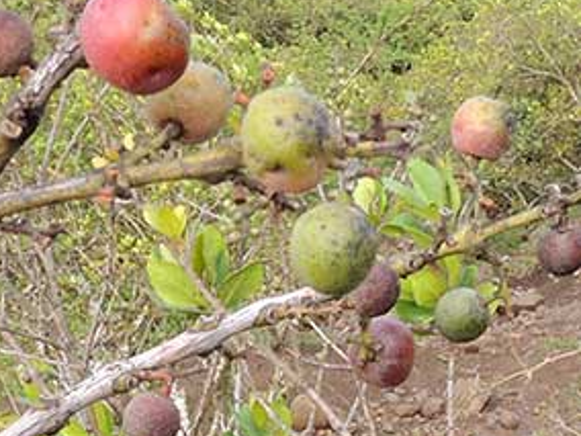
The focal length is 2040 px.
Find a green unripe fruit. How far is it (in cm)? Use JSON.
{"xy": [287, 138], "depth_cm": 39.2}
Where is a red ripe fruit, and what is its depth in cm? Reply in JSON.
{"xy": [133, 37], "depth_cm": 39.7}
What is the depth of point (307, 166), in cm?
39.6
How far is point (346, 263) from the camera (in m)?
0.421
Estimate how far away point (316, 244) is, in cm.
42.1
